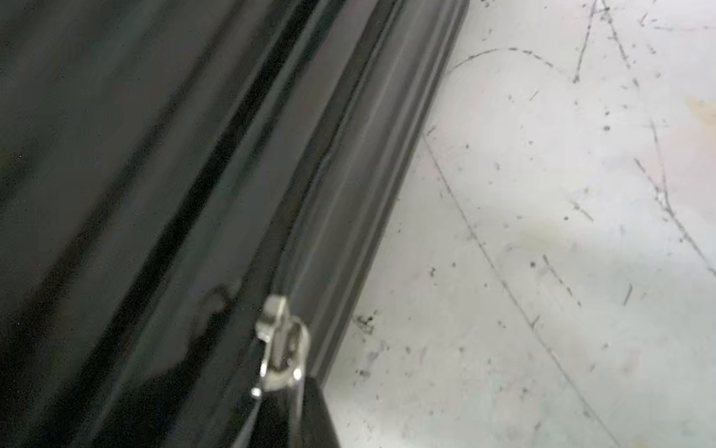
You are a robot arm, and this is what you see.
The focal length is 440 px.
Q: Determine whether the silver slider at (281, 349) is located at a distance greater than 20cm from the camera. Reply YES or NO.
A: NO
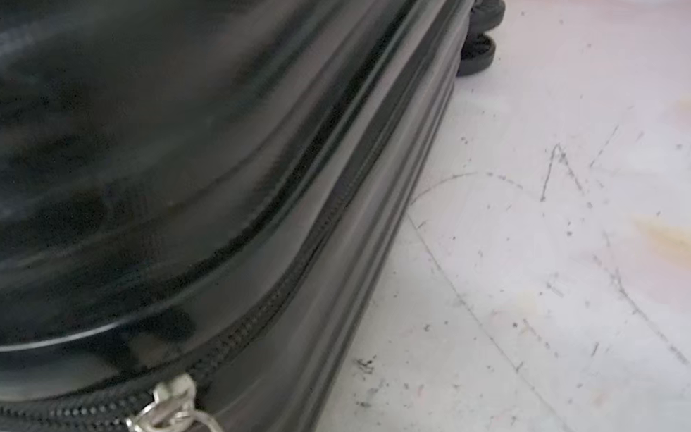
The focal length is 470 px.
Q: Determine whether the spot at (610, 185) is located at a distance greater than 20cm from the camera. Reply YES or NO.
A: YES
